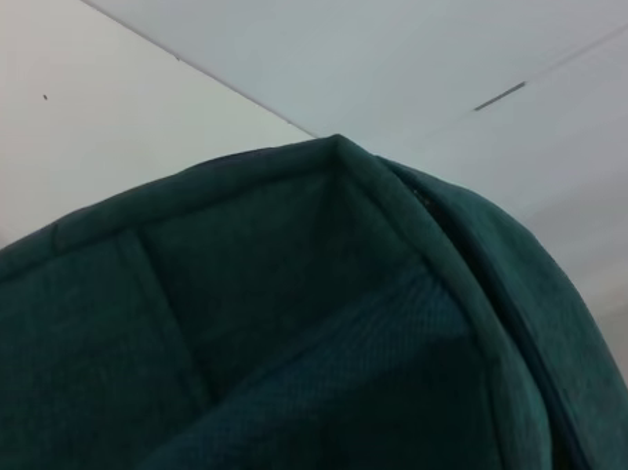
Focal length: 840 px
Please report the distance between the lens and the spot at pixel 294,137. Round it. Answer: 25 in.
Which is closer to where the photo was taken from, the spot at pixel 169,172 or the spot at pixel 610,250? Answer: The spot at pixel 169,172 is closer.
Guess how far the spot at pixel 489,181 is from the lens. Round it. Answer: Around 33 in.
